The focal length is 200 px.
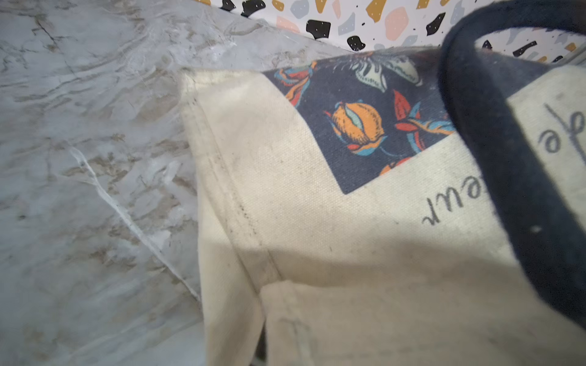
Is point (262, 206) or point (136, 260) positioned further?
point (136, 260)

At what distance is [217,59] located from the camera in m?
0.33

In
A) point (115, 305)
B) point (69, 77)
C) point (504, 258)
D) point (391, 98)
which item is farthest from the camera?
point (69, 77)

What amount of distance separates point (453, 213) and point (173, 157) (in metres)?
0.26

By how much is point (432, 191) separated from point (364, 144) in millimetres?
37

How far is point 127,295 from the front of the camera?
0.575 feet

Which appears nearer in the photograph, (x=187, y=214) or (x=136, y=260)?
(x=136, y=260)

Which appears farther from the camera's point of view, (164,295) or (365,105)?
(164,295)

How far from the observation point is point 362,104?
0.11m

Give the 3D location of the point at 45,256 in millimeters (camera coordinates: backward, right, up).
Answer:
(-172, -203, -51)

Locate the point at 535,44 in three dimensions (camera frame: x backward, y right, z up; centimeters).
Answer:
(-50.1, 59.3, 33.2)

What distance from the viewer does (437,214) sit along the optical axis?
0.09 meters

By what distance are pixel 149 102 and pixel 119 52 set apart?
9.2 cm

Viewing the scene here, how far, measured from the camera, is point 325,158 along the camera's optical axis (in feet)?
0.34

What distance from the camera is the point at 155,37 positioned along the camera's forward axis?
31.5cm

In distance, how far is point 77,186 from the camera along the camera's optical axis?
0.655ft

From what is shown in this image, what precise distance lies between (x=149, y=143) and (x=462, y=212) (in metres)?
0.29

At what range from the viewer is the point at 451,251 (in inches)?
3.53

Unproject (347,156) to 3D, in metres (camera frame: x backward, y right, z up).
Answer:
(-0.103, 0.029, 0.016)

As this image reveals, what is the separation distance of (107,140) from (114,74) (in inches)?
3.91

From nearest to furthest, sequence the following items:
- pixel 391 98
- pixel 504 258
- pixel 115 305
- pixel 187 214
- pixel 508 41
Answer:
pixel 504 258 → pixel 391 98 → pixel 115 305 → pixel 187 214 → pixel 508 41

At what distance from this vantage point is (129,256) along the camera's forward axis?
18.7cm

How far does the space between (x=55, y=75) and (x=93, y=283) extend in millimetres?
238
